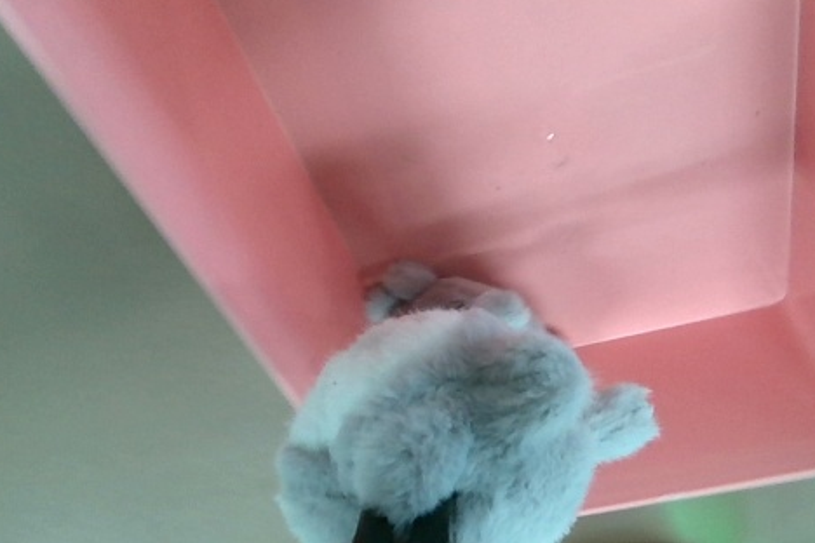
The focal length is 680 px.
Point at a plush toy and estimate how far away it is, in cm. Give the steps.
Position in the image: (455, 397)
Endpoints: (331, 360), (564, 535)
Size in pixels = √((564 - 331)² + (535 - 360)²) = 291 px
Actual size ≈ 7.0 cm
Distance from the camera = focal length · actual size / size in pixels = 680 · 7.0 / 291 = 16.4 cm
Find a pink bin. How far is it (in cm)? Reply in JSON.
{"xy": [660, 91], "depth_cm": 28.6}
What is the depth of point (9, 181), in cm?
30.8
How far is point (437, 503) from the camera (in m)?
0.142
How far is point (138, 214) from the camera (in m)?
0.323
